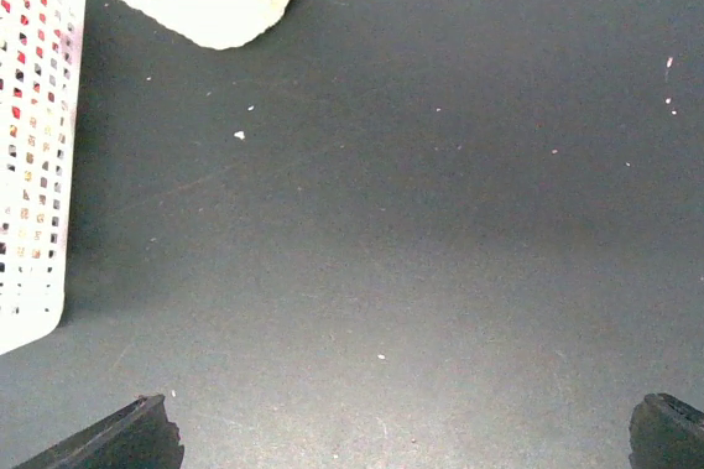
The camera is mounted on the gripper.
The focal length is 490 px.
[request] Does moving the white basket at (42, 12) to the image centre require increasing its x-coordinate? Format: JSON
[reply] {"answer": "yes"}
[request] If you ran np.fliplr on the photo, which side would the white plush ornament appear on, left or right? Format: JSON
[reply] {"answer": "right"}
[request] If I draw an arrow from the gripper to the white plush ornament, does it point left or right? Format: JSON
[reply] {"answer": "left"}
